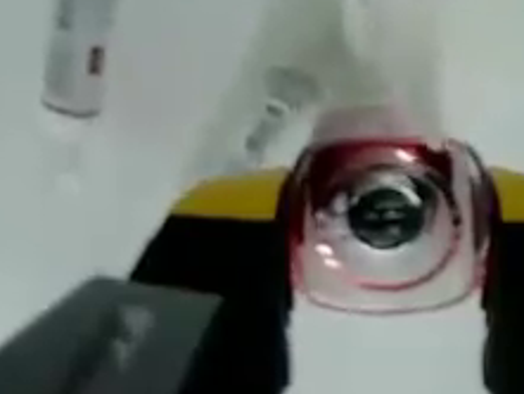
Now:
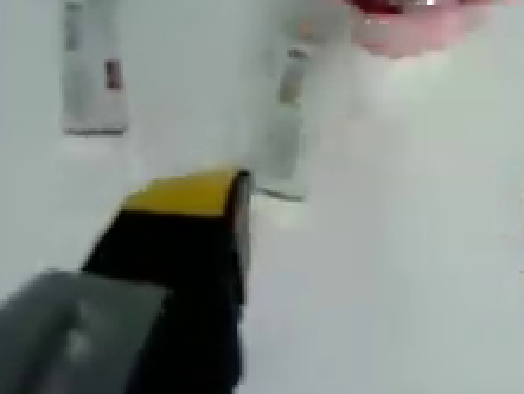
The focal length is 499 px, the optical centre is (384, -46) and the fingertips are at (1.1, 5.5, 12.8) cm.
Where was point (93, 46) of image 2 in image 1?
[83, 28]
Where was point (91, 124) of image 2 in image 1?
[67, 104]
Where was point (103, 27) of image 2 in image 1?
[97, 9]
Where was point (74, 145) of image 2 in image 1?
[48, 120]
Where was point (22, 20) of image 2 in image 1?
out of view
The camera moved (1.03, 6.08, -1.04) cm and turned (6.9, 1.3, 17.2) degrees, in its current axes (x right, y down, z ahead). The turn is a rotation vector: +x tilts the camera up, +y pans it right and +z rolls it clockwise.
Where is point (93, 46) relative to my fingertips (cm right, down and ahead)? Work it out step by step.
In image 1: (83, 28)
Lens distortion: too large to triangulate
Depth ≈ 21.2 cm
Right of the camera ≈ -14.3 cm
Down from the camera ≈ 4.5 cm
Offset = (right, down, depth) - fingertips = (-14.3, 4.5, 21.2) - (1.1, 5.5, 12.8) = (-15.4, -1.0, 8.4) cm
Between the fingers? no
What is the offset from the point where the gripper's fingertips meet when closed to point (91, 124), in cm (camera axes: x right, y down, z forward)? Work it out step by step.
In image 1: (67, 104)
Lens distortion: too large to triangulate
Depth ≈ 19.8 cm
Right of the camera ≈ -14.0 cm
Down from the camera ≈ 8.1 cm
Offset = (right, down, depth) - fingertips = (-14.0, 8.1, 19.8) - (1.1, 5.5, 12.8) = (-15.1, 2.6, 7.0) cm
Between the fingers? no
